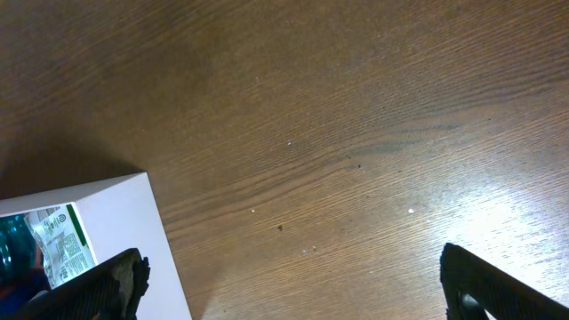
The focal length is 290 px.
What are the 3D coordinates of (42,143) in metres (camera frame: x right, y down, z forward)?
(-0.249, -0.016, 0.297)

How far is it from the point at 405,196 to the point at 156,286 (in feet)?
0.795

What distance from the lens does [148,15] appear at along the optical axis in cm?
26.2

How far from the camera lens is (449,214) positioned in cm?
26.8

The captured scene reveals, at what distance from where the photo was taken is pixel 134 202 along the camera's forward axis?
261 mm

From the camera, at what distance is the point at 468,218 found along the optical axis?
10.50 inches

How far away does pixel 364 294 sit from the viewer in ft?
0.960

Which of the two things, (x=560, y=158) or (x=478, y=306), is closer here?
(x=478, y=306)

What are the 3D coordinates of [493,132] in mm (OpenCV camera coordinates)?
(186, -23, 250)

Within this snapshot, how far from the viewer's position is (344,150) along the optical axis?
267mm

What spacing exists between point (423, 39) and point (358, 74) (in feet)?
0.196

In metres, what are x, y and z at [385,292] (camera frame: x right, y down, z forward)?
(0.105, 0.135, 0.290)

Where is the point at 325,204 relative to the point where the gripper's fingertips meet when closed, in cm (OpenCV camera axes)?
(4.3, 0.9, 18.4)

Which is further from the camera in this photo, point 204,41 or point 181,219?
point 181,219

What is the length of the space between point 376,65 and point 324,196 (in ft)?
0.417

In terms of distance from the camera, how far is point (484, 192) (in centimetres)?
26.1

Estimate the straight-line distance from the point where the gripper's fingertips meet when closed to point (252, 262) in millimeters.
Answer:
218

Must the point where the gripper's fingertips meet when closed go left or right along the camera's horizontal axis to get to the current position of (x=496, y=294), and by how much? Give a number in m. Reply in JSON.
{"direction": "right", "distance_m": 0.052}

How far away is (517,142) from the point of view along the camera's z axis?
250mm

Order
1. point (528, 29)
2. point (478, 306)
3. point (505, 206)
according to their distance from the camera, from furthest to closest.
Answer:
point (505, 206) → point (528, 29) → point (478, 306)

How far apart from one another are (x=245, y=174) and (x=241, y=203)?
0.097 ft

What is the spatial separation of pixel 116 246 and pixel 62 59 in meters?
0.194

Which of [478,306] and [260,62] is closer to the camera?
[478,306]

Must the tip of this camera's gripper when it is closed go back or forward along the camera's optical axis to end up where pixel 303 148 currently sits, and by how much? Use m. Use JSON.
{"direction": "forward", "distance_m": 0.176}

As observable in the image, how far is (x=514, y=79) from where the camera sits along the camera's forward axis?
0.790 feet

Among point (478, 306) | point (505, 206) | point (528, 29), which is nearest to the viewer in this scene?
point (478, 306)

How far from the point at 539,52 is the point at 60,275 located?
46.1 centimetres
